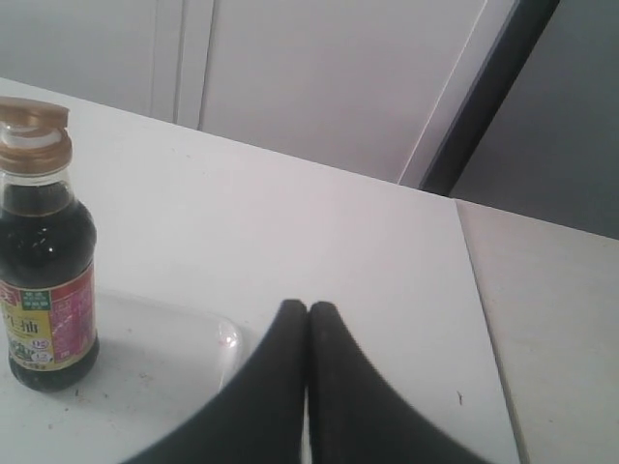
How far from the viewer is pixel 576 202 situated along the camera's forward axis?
3.399ft

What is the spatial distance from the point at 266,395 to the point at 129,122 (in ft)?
2.37

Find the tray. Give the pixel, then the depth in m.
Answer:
(185, 338), 0.462 m

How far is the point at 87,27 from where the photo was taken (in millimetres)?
1049

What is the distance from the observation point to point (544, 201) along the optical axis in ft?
3.44

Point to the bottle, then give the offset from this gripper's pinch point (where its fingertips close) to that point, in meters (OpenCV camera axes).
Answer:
(44, 280), offset (-0.170, 0.014, 0.191)

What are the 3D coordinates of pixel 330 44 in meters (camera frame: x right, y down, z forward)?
(0.049, -0.357, 1.035)

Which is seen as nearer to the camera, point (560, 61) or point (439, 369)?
point (439, 369)

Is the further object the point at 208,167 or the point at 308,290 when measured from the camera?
the point at 208,167

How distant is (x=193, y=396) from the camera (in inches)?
16.59

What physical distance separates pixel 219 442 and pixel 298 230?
0.56 meters

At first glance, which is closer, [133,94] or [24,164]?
[24,164]

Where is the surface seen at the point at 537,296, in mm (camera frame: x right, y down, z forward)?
(302, 114, 632)

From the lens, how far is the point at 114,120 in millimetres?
725

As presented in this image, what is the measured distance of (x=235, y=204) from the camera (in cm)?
63.6

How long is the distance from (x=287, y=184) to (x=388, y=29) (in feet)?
1.63

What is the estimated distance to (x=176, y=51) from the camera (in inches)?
42.19

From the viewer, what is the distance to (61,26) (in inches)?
41.35

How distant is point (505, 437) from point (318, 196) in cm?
37.3
